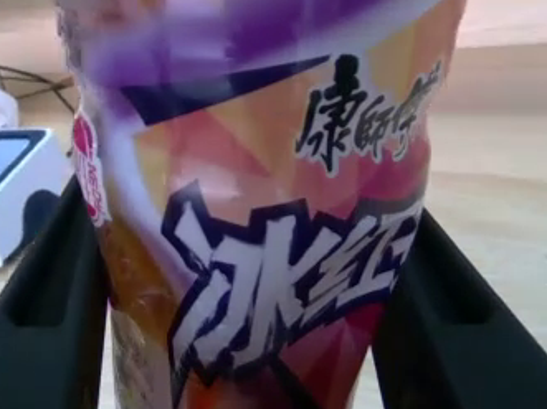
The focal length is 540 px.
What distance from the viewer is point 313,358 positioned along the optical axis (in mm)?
87

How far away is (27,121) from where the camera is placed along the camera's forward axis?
0.67 m

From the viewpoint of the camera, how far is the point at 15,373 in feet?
0.22

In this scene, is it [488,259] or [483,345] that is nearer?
[483,345]

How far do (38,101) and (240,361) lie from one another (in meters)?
0.73

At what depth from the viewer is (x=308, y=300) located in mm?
79

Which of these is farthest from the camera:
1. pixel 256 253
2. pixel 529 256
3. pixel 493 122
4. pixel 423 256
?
pixel 493 122

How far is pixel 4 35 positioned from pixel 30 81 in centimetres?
9.9

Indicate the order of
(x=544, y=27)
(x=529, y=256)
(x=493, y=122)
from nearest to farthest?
(x=529, y=256) → (x=493, y=122) → (x=544, y=27)

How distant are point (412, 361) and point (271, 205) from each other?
0.119 ft

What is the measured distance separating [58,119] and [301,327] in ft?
2.10

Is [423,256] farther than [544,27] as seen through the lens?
No

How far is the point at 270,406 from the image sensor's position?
89 mm

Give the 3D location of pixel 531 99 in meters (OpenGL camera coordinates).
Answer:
(0.195, 0.081, -0.449)

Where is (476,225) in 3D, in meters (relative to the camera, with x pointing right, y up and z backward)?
(0.121, -0.012, -0.354)

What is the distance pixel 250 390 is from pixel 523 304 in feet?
0.83

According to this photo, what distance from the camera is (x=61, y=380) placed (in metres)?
0.07

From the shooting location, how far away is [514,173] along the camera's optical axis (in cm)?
38.4

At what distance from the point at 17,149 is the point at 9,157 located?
0.43 inches

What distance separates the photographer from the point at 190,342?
8.2cm

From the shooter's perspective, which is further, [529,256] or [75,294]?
[529,256]

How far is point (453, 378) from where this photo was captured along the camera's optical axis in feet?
0.25

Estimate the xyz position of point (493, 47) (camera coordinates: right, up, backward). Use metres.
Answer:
(0.198, 0.146, -0.529)
